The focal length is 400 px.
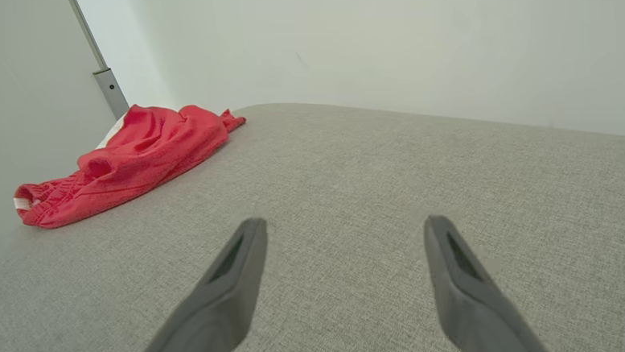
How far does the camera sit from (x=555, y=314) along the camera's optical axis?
0.158 meters

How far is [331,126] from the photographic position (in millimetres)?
429

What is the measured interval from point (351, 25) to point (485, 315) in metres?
0.660

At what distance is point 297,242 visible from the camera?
257mm

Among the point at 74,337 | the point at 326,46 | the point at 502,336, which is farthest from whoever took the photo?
the point at 326,46

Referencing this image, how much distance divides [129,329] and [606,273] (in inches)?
10.43

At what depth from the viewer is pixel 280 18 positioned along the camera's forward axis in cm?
77.8

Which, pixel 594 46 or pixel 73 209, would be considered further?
pixel 594 46

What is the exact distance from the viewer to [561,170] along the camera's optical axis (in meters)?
0.249

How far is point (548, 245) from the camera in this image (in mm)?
193

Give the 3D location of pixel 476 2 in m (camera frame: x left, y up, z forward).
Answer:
(-0.217, 0.230, 0.523)

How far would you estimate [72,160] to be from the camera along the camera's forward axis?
1070 mm

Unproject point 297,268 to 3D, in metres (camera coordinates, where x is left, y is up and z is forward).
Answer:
(0.009, -0.055, 0.235)

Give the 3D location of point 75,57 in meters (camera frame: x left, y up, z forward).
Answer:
(0.582, 0.288, 1.070)

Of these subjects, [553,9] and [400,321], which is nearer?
[400,321]

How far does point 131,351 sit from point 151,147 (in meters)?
0.269

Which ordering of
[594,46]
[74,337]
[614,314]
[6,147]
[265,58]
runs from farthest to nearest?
[6,147], [265,58], [594,46], [74,337], [614,314]

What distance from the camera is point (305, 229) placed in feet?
0.871

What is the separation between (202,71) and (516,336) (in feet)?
3.443

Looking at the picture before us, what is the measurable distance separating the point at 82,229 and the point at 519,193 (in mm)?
368

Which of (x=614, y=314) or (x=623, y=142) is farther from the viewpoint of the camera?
(x=623, y=142)

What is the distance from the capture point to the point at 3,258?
1.266 ft

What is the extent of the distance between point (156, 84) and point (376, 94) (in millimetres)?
771
